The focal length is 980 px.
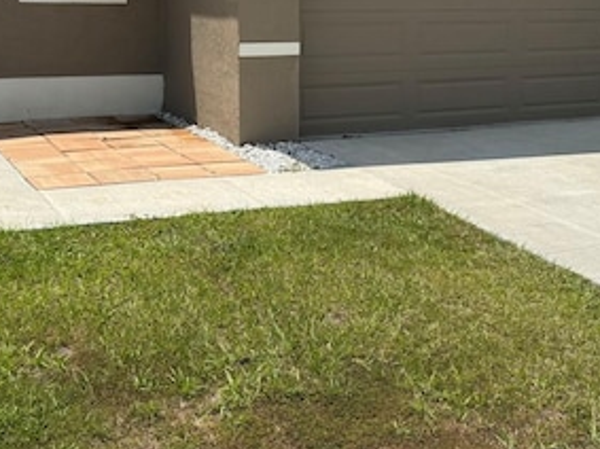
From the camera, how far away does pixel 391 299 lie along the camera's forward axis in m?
4.95

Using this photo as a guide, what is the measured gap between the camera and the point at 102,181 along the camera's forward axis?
24.6 feet

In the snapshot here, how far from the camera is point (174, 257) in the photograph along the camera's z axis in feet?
18.2

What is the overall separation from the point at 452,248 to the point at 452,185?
172cm

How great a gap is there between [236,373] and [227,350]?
22cm

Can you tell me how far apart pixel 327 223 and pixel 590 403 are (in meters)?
2.68

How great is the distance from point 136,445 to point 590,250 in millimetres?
3385

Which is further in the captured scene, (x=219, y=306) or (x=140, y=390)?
(x=219, y=306)

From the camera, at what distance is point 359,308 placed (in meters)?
4.82

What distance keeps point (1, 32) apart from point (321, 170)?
13.1 ft

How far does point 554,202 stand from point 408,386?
11.3 ft

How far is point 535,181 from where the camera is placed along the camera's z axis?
303 inches

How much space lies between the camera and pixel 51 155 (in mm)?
8460

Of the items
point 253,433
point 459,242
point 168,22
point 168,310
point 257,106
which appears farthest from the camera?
point 168,22

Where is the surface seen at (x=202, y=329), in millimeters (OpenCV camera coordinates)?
(-443, 476, 4528)

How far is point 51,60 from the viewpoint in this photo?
10.2m

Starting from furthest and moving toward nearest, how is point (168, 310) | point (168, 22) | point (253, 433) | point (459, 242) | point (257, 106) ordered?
1. point (168, 22)
2. point (257, 106)
3. point (459, 242)
4. point (168, 310)
5. point (253, 433)

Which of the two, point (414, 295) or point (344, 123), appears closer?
point (414, 295)

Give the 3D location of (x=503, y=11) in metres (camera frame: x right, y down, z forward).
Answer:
(2.11, -2.20, 9.90)

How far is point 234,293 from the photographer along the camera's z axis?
5.00 metres

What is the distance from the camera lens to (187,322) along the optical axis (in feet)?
15.1

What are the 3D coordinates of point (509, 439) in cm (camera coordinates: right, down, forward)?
(78, 79, 364)

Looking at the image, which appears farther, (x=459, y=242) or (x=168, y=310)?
(x=459, y=242)
